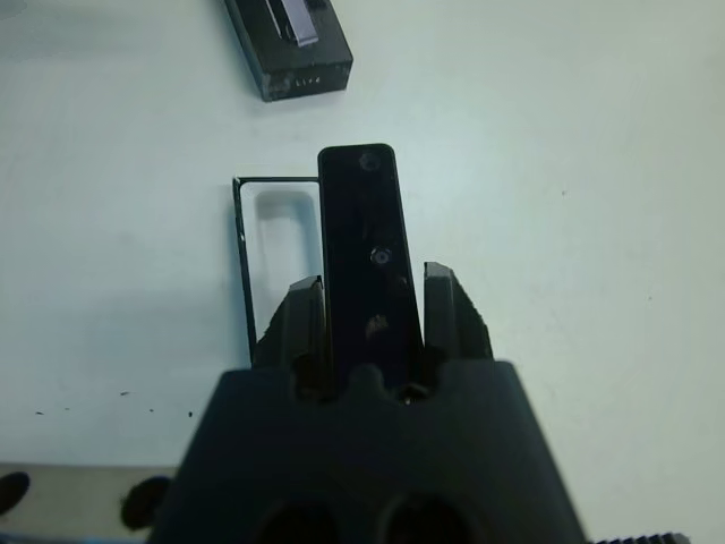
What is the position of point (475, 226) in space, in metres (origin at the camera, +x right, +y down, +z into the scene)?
(0.070, -0.045, 0.233)

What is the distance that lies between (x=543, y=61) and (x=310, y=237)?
24.6 centimetres

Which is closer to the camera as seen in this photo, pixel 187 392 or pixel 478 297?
pixel 187 392

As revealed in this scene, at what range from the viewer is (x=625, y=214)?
0.900ft

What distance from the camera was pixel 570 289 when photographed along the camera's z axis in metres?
0.248

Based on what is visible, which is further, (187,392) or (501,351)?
(501,351)

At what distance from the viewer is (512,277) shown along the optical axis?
0.236 m

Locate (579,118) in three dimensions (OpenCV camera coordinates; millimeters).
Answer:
(169, -142, 275)

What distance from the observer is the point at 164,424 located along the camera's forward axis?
0.167m

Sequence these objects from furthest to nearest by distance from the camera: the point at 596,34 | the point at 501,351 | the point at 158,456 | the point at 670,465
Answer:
1. the point at 596,34
2. the point at 670,465
3. the point at 501,351
4. the point at 158,456

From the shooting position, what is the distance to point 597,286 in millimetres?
256

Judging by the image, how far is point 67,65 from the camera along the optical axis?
17.5 centimetres

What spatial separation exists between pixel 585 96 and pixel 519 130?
0.271ft

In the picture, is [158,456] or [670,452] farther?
[670,452]

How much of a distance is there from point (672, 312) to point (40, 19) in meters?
0.475

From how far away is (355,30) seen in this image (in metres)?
0.228

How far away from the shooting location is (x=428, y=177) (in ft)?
0.748

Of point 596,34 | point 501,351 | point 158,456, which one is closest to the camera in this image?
point 158,456

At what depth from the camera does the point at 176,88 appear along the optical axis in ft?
0.622

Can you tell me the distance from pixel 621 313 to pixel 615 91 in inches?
7.77

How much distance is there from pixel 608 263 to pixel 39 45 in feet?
1.291

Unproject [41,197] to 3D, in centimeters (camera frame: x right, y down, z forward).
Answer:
(-16.7, -4.7, 16.4)

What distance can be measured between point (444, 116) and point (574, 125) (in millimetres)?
119
